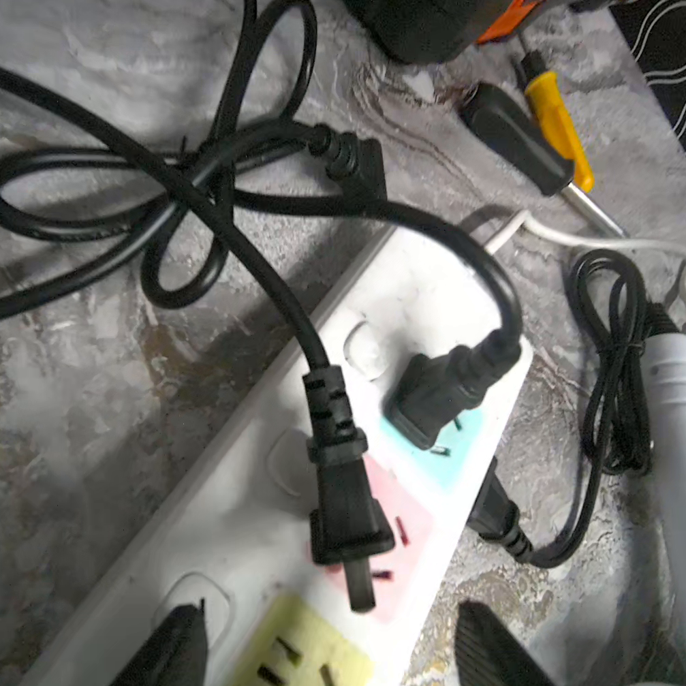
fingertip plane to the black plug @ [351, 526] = 16 mm
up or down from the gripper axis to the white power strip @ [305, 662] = down
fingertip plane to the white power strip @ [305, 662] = 8 mm
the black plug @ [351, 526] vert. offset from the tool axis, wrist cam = up by 11 mm
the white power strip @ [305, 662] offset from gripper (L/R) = left by 7 mm
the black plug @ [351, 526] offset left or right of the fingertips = right by 4 mm
